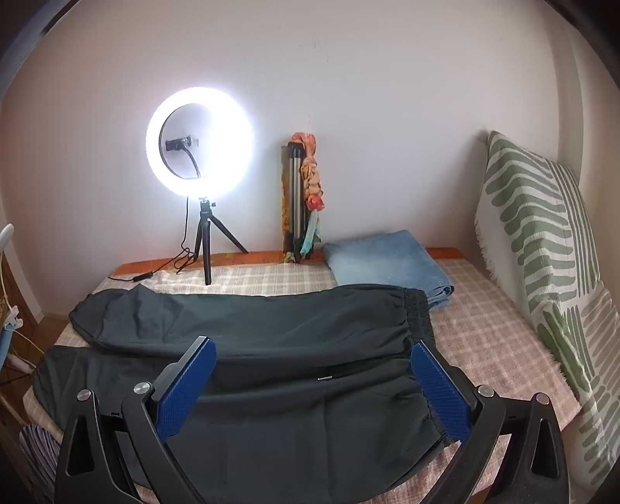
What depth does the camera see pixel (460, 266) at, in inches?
21.6
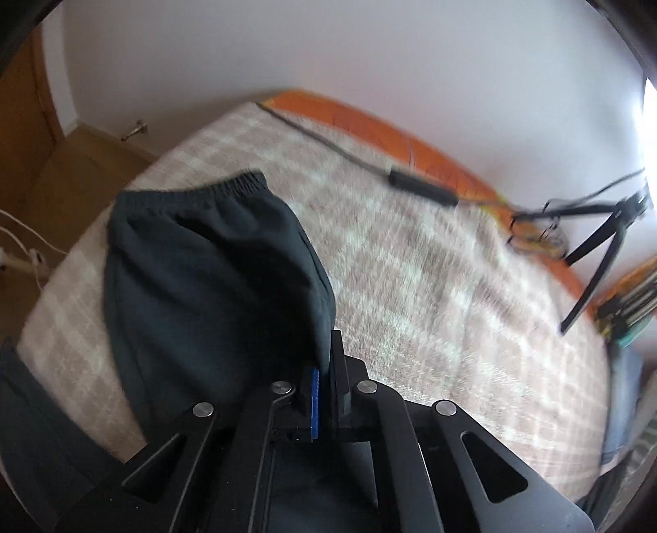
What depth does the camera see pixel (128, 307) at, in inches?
4.1
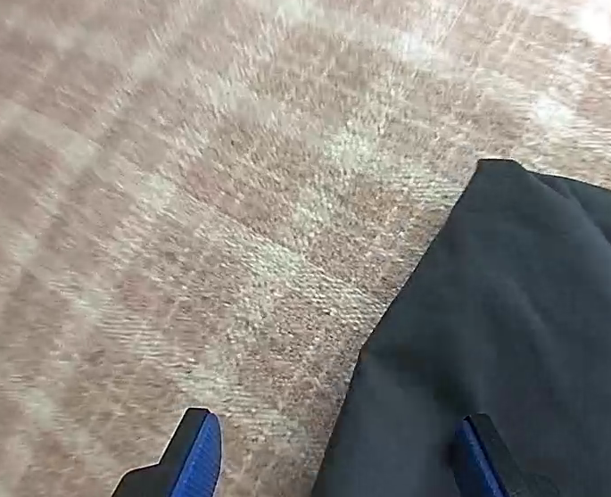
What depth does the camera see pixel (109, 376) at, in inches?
6.5
